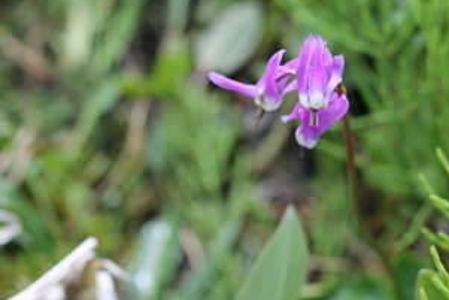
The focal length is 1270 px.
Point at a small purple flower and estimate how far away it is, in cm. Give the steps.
Location: (264, 85)
Endpoints: (212, 82), (291, 79)
Size in pixels = √((291 - 212)² + (82 - 79)²) = 79 px
Physical size ≈ 2.4 cm
Distance = focal length · physical size / size in pixels = 1270 · 2.4 / 79 = 38.6 cm
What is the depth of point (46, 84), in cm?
64.6
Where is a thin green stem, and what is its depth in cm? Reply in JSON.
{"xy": [363, 221], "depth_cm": 43.0}
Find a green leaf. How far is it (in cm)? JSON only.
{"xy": [273, 282], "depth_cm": 45.8}
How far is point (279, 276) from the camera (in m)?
0.457
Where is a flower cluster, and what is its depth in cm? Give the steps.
Location: (303, 81)
Endpoints: (209, 73), (348, 100)
Size in pixels = √((348 - 209)² + (100 - 73)²) = 142 px
Physical size ≈ 4.3 cm
Distance = focal length · physical size / size in pixels = 1270 · 4.3 / 142 = 38.5 cm
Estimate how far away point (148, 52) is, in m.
0.672
